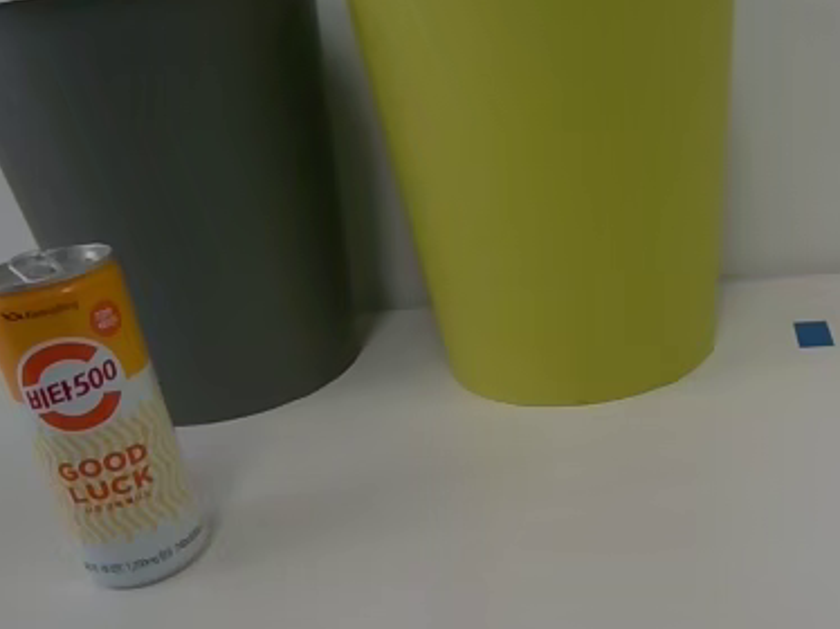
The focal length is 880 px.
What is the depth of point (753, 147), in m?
0.563
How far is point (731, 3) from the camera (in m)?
0.418
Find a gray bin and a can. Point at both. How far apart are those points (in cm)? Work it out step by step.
Gray bin: at (189, 194), depth ≈ 44.4 cm
Can: at (90, 418), depth ≈ 33.2 cm
Difference in the image plane ≈ 11.4 cm
Depth difference = 44.4 - 33.2 = 11.2 cm
Distance = √(difference in the image plane² + depth difference²) = √(11.4² + 11.2²) = 16.0 cm
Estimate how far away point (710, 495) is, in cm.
37.2
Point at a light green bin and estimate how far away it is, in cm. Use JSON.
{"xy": [562, 149], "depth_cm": 39.6}
